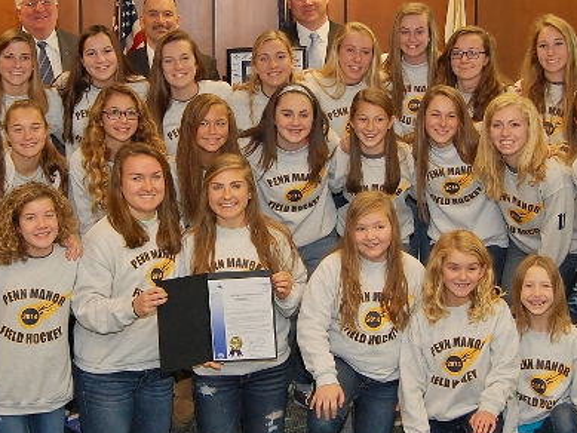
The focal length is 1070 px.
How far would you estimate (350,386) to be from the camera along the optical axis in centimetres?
480

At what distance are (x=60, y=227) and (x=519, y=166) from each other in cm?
213

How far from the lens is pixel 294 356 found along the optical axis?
583 cm

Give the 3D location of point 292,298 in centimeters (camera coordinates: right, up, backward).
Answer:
(2, -37, -483)

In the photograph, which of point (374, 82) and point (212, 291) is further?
point (374, 82)

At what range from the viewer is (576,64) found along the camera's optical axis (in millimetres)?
5638

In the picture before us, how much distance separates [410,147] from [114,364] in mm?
1872

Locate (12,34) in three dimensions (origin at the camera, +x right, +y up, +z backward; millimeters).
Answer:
(-1431, 942, -5532)

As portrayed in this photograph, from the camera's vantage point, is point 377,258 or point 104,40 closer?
point 377,258

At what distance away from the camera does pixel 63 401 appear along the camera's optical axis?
15.3ft

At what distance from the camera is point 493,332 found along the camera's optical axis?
4.60m

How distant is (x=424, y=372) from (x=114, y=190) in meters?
1.59

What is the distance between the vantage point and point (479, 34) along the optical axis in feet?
19.0

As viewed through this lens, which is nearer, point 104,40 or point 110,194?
point 110,194

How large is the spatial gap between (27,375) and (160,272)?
0.73m

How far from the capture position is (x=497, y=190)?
513 centimetres

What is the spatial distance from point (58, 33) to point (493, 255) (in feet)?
10.1

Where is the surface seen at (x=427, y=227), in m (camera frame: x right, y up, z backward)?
(0.71, -0.06, -5.51)

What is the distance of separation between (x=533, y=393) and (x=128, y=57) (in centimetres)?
351

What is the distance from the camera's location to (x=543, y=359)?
4628mm

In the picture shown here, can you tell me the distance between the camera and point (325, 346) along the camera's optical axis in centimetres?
472
